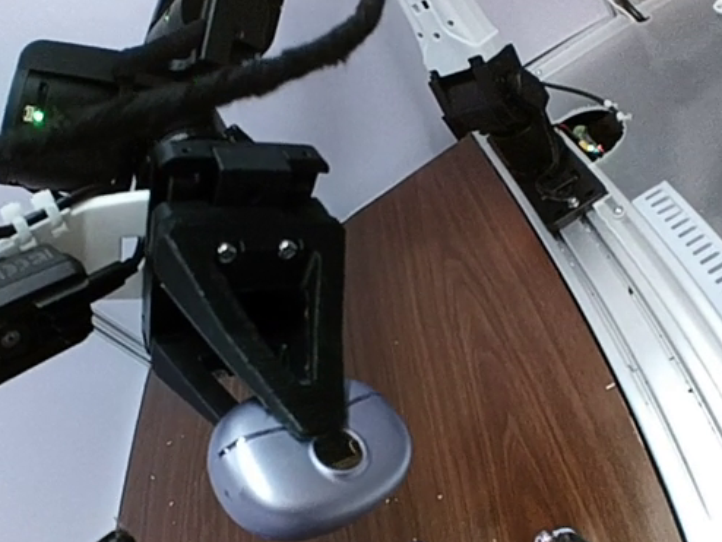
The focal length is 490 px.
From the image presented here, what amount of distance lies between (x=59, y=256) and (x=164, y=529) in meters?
0.536

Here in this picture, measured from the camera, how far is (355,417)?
0.459ft

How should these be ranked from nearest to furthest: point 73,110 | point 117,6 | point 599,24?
point 73,110, point 117,6, point 599,24

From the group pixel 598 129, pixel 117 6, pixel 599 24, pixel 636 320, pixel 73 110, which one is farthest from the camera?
pixel 599 24

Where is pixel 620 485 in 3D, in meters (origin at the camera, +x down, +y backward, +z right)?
(0.135, -0.268, 0.170)

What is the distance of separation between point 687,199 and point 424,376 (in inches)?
11.18

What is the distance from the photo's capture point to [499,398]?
371mm

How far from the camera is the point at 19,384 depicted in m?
0.647

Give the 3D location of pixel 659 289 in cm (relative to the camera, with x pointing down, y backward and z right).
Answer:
(1.0, -33.1, 23.0)

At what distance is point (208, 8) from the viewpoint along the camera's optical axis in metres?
0.221

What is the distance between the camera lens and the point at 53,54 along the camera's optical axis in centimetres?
18.4

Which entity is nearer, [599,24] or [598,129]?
[598,129]

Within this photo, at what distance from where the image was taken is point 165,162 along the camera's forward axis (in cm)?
15.2

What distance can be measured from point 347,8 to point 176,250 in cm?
54.0

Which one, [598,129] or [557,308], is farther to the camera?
[598,129]

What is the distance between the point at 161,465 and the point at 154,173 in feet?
1.981

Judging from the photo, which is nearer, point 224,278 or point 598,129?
point 224,278

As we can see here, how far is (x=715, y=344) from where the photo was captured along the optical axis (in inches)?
10.91

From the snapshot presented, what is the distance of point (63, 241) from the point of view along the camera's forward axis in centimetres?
15.2

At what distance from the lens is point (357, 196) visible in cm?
75.5

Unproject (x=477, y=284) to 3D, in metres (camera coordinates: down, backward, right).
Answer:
(0.012, -0.463, 0.111)

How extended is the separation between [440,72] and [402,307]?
0.239 metres

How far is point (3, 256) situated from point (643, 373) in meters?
0.369
